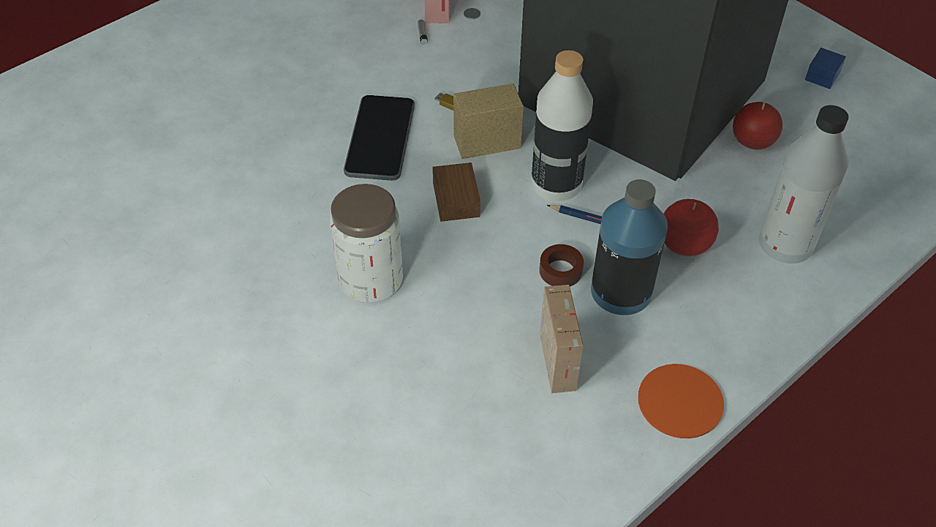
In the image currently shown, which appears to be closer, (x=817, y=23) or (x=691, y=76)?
(x=691, y=76)

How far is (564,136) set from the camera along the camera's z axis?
1195 mm

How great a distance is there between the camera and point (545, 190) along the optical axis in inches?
50.08

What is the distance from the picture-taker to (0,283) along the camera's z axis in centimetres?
119.2

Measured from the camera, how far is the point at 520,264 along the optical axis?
121.5 centimetres

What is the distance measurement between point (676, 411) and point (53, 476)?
0.64 m

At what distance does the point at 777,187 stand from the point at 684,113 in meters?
0.14

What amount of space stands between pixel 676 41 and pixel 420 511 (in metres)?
0.58

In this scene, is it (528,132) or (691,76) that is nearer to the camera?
(691,76)

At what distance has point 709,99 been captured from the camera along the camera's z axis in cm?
124.0

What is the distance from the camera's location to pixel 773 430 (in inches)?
80.57

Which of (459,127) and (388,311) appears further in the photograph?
(459,127)

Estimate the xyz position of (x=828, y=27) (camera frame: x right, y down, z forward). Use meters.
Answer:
(0.521, -0.340, 1.500)

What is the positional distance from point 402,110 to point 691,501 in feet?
3.30

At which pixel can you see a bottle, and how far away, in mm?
(806, 189), 1125 mm

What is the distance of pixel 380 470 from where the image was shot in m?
1.04

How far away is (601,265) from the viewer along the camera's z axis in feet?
3.71

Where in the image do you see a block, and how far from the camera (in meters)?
(825, 68), 1.397 meters

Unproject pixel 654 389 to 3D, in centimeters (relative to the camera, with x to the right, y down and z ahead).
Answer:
(19.8, 13.3, 110.2)
